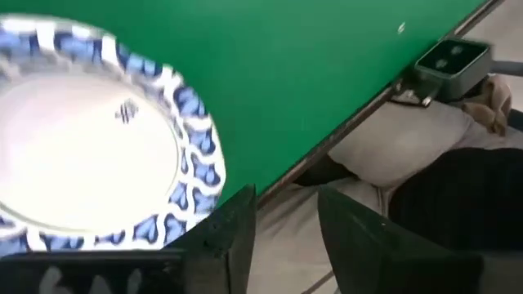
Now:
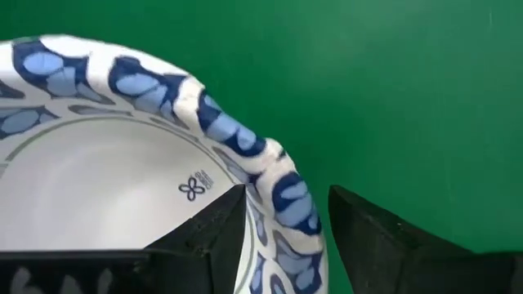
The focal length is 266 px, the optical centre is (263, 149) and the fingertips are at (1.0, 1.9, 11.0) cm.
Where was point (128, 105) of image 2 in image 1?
[68, 62]
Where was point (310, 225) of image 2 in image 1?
[200, 113]
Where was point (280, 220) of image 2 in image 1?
[185, 114]
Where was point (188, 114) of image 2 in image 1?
[111, 61]
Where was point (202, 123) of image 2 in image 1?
[121, 65]
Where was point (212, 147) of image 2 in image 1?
[131, 80]
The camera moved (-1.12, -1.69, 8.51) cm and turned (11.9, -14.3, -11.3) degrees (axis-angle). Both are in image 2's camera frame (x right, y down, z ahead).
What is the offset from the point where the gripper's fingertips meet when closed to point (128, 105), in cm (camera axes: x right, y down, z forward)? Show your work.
In image 1: (68, 62)
Lens distortion: small
Without the rotation = (68, 62) rotated by (-11.9, 14.3, 11.3) degrees = (174, 103)
Parallax in x = 174 − 128 = 46 px
Pixels from centre = 174 − 263 = -89 px
Depth = (focal length × move right − pixels from centre × move ahead) ÷ parallax = (266 × (-1.12) − (-89) × 8.51) ÷ 46 = (-297.92 − (-757.39)) ÷ 46 = 459.47 ÷ 46 = 10.0 cm
Right of the camera = (x − centre x) × depth ÷ focal length = (128 − 263) × 10.0 ÷ 266 = -5.1 cm
Down from the camera = (y − centre y) × depth ÷ focal length = (105 − 149) × 10.0 ÷ 266 = -1.7 cm
Offset = (right, down, depth) − fingertips = (-5.1, -1.7, 10.0) − (1.0, 1.9, 11.0) = (-6.1, -3.6, -1.0) cm
Would the fingertips close on that exact spot? no
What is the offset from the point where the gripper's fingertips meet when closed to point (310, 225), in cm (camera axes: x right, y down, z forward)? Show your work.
In image 1: (200, 113)
Lens distortion: small
Without the rotation = (200, 113) rotated by (-11.9, 14.3, 11.3) degrees = (270, 164)
Parallax in y = 164 − 225 = -61 px
Pixels from centre = 164 − 149 = 15 px
Depth = (focal length × move down − pixels from centre × move ahead) ÷ parallax = (266 × (-1.69) − 15 × 8.51) ÷ (-61) = (-449.54 − 127.65) ÷ (-61) = -577.19 ÷ (-61) = 9.5 cm
Right of the camera = (x − centre x) × depth ÷ focal length = (310 − 263) × 9.5 ÷ 266 = 1.7 cm
Down from the camera = (y − centre y) × depth ÷ focal length = (225 − 149) × 9.5 ÷ 266 = 2.7 cm
Offset = (right, down, depth) − fingertips = (1.7, 2.7, 9.5) − (1.0, 1.9, 11.0) = (0.7, 0.8, -1.5) cm
Would the fingertips close on that exact spot? yes
